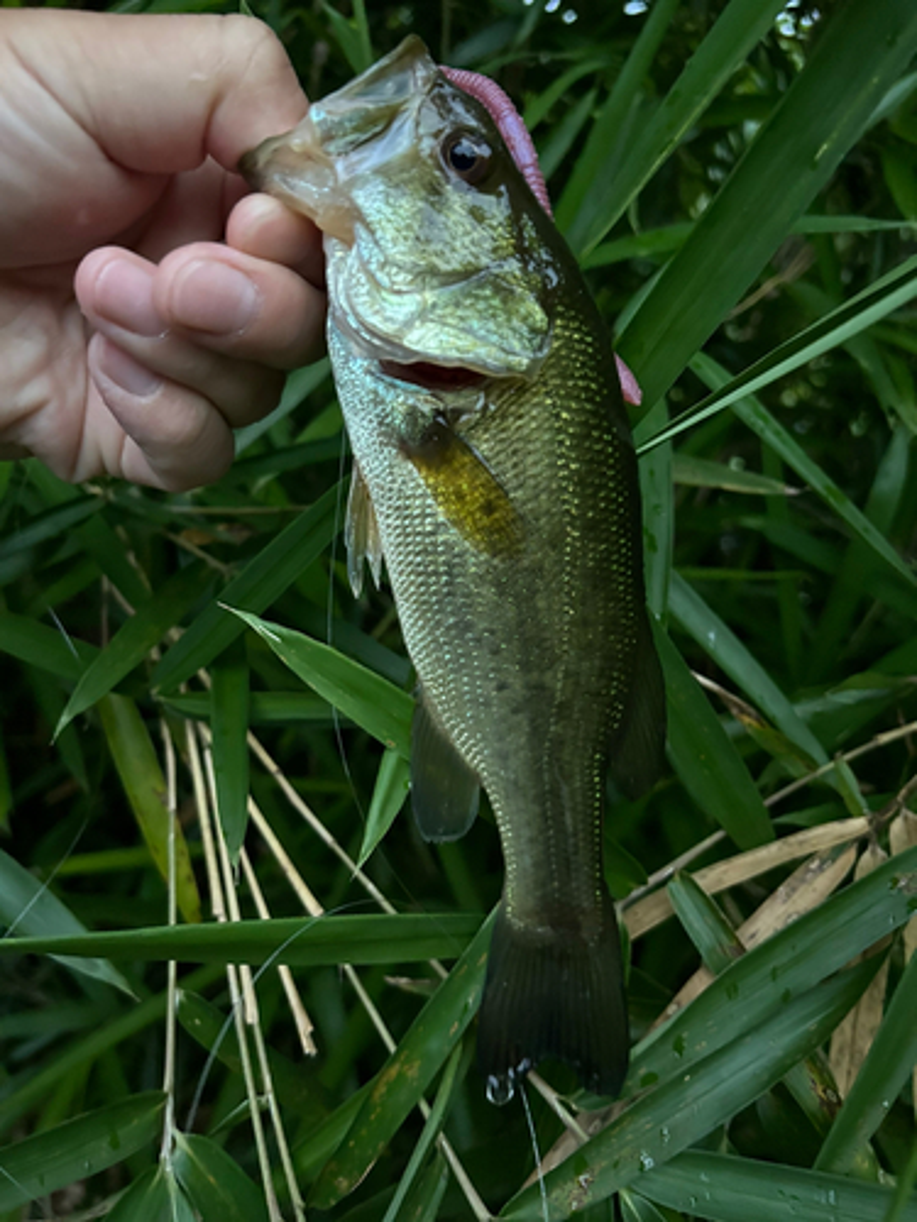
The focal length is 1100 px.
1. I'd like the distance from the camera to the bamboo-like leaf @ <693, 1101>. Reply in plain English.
The bamboo-like leaf @ <693, 1101> sits about 9.7 in away.
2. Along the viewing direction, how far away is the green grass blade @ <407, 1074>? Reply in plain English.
Somewhere near 10.4 in.
